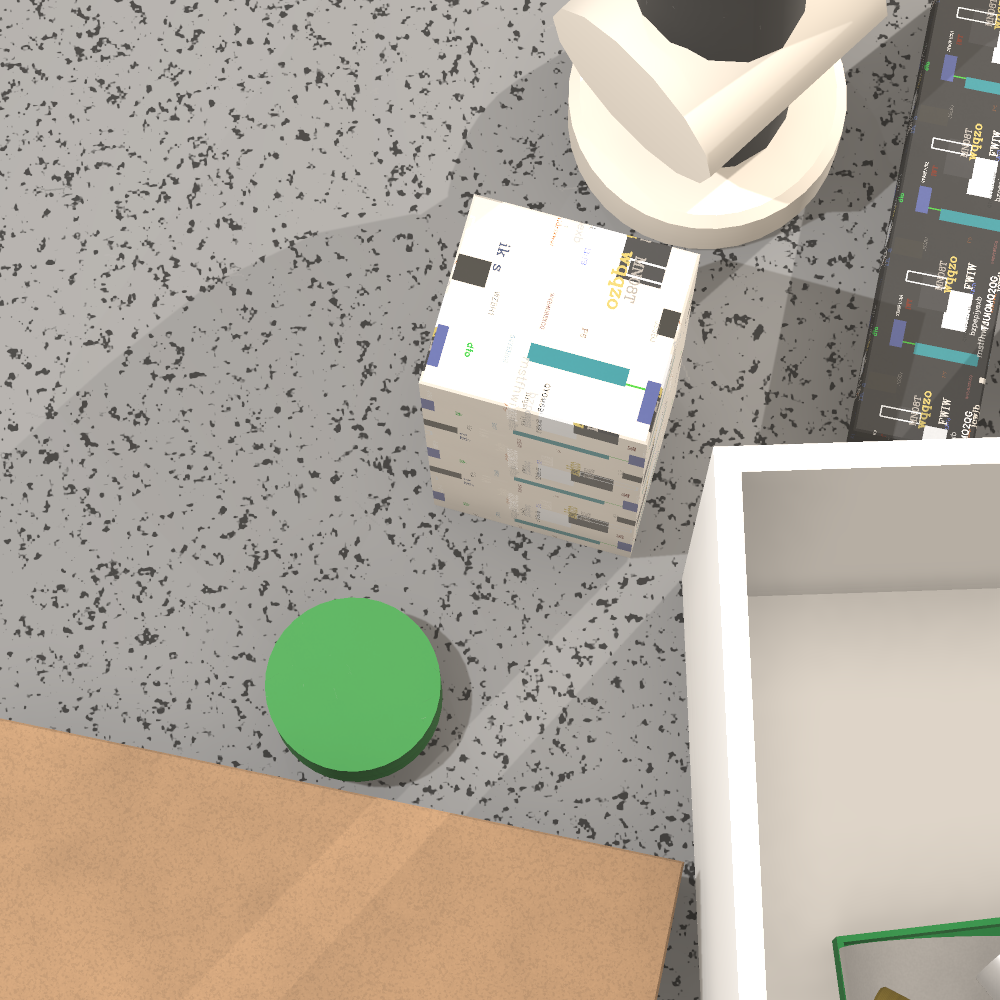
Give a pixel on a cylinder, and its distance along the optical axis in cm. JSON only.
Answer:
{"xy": [354, 689], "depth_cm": 123.5}

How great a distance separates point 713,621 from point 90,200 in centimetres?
34.6

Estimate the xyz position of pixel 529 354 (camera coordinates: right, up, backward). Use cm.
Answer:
(0.9, 4.6, -109.5)

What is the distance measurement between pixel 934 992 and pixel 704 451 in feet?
0.754

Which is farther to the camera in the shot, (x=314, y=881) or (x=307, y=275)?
(x=307, y=275)

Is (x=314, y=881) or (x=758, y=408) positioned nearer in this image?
(x=314, y=881)

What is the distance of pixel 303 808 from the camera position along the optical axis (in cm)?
120.8

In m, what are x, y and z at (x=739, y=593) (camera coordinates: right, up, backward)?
(0.073, -0.028, -1.048)

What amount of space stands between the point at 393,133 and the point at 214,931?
1.033ft

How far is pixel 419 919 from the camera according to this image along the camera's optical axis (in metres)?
1.199

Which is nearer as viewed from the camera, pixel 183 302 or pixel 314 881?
pixel 314 881

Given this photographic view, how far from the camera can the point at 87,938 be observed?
1.199 meters

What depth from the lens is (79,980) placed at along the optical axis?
1.196m

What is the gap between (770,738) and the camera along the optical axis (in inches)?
49.48

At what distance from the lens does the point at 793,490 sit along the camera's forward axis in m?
1.085

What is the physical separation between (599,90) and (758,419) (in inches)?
5.76

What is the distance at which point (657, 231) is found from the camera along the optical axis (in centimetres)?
128.4

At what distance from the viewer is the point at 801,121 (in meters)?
1.272
